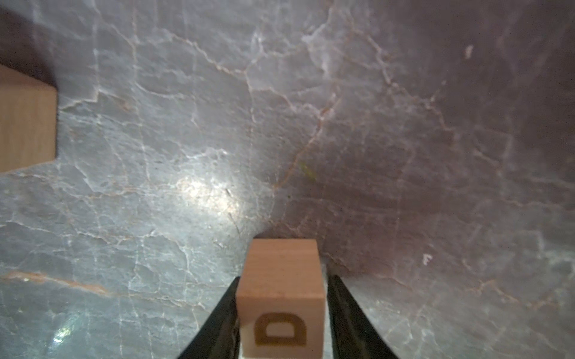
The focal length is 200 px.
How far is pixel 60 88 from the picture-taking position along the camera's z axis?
0.078m

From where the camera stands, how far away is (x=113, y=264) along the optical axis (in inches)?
4.02

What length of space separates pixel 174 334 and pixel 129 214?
72 mm

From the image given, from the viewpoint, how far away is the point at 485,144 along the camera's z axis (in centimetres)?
7.7

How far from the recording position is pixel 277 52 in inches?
2.79

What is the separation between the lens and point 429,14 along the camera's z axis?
6.6 centimetres

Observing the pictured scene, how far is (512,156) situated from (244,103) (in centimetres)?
10.5

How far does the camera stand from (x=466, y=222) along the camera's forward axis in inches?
3.43

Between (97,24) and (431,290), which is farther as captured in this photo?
(431,290)

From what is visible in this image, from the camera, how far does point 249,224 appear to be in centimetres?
9.2

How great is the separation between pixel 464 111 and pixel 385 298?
0.281 feet

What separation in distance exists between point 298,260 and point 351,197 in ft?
0.108

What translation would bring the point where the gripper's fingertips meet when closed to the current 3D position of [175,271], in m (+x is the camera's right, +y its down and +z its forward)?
(-0.056, -0.005, 0.007)

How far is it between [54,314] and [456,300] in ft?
0.714

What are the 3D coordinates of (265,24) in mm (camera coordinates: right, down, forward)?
(-6, -48, 69)

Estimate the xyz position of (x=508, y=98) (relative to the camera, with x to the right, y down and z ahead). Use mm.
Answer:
(81, -26, 72)

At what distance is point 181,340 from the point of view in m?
0.117

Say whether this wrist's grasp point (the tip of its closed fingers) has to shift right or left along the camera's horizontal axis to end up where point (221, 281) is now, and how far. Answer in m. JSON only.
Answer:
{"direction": "left", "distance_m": 0.033}

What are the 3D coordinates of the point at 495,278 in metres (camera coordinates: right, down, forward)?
(0.100, 0.045, 0.095)

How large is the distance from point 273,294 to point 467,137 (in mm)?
90

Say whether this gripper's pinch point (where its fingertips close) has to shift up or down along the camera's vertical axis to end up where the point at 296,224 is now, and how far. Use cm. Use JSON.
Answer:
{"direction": "up", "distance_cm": 3.0}

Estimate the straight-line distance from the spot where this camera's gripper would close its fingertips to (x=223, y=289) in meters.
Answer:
0.033

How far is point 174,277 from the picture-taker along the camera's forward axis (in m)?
0.103

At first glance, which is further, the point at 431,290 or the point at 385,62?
the point at 431,290

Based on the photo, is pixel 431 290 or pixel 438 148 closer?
pixel 438 148
